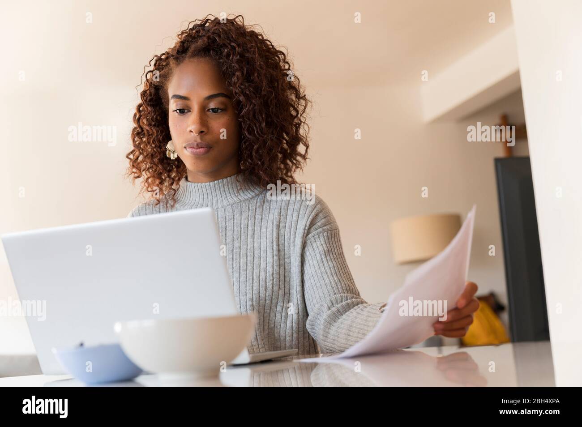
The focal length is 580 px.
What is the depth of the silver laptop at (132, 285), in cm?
76.7
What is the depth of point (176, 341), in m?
0.604
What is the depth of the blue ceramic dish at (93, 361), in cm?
68.9
